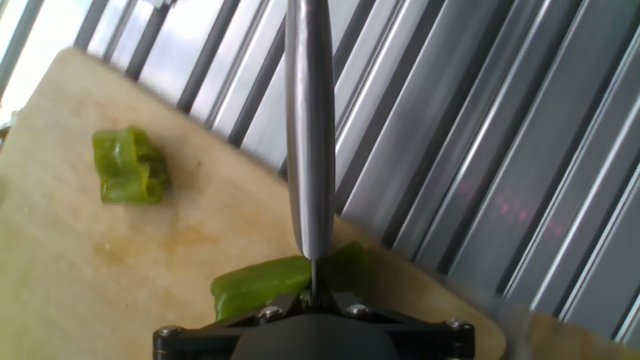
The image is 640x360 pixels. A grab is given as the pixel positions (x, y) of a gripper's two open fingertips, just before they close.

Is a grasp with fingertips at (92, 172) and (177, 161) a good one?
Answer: Yes

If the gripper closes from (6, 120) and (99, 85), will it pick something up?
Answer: No

